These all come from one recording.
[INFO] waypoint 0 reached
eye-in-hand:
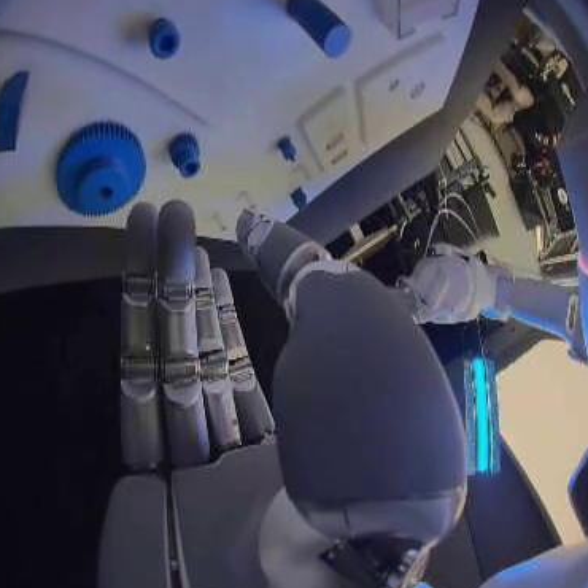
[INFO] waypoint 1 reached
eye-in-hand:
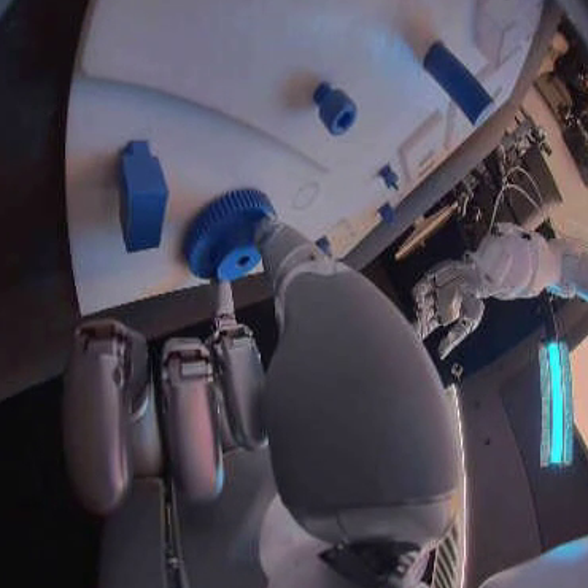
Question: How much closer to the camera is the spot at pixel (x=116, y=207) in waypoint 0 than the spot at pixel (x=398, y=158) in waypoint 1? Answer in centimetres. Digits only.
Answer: 8

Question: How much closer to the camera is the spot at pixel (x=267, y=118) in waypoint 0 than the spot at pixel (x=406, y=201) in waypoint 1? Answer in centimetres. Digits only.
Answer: 18

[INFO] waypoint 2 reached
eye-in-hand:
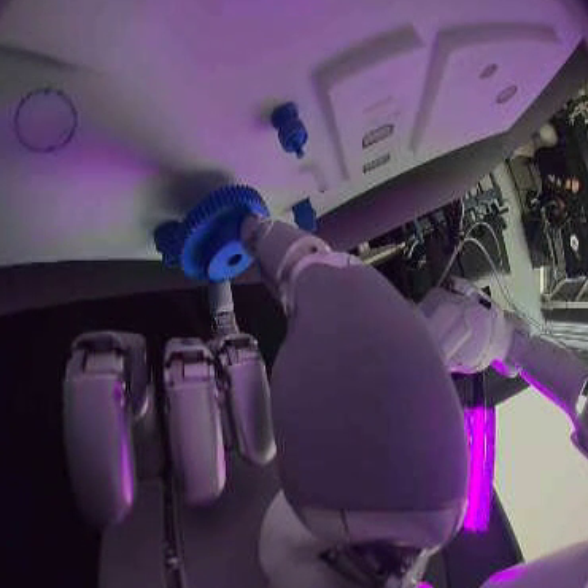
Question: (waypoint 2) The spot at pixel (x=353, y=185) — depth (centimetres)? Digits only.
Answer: 21

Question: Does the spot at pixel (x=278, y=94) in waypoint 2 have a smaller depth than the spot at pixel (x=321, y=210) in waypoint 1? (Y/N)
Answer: Y

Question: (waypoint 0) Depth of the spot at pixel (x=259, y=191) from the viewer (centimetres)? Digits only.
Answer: 25

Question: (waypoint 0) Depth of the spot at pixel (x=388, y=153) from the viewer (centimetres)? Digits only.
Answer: 34

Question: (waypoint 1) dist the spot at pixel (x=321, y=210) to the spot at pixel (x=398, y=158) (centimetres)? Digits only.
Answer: 9

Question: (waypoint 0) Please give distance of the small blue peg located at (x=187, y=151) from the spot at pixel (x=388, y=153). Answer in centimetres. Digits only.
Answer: 35

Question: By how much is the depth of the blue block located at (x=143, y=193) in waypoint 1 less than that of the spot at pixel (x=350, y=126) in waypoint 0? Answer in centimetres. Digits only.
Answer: 17

